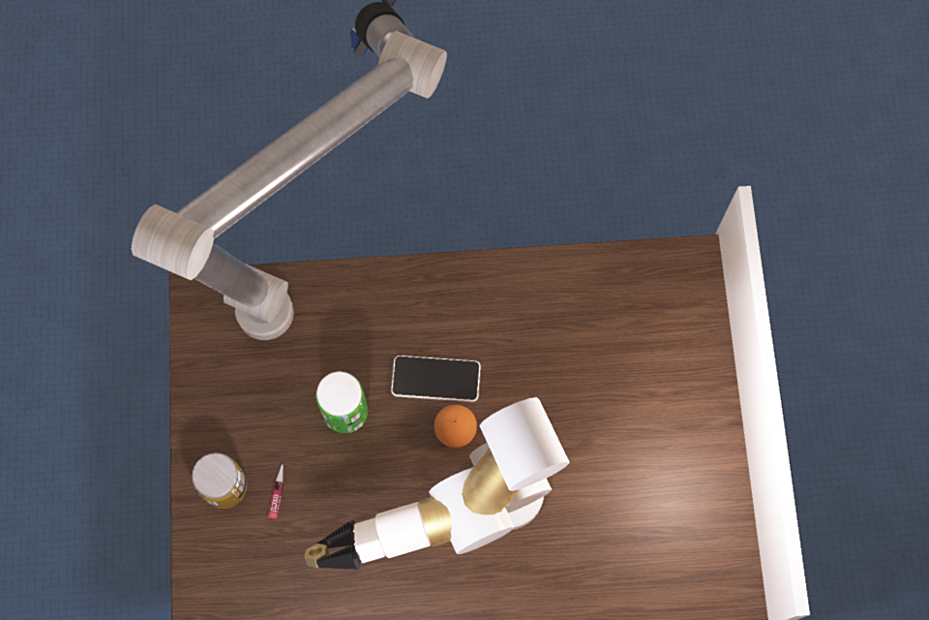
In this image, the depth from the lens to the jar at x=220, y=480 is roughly 2.24 m.
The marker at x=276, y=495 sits 2.31 m from the camera.
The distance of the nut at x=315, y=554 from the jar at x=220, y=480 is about 0.24 m.
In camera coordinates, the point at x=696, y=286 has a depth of 2.44 m.
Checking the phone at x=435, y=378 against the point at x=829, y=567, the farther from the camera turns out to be the point at x=829, y=567.
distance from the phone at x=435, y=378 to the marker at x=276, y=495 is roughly 0.33 m
